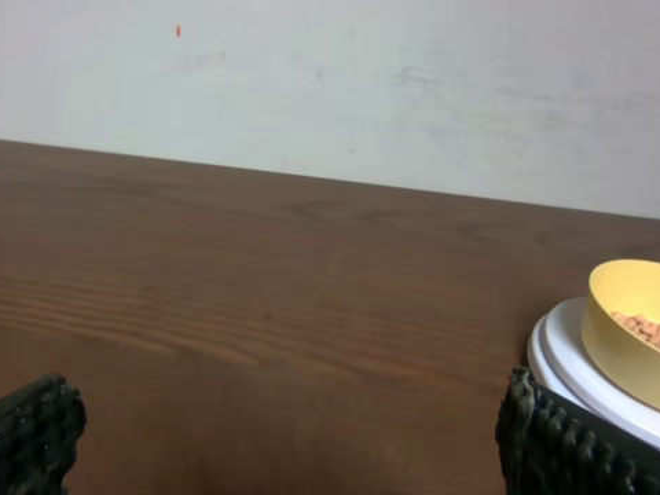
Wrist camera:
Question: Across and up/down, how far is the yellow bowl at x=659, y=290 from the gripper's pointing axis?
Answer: right: 265 mm; down: 97 mm

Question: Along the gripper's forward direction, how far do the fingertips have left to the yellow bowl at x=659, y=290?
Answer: 204 mm

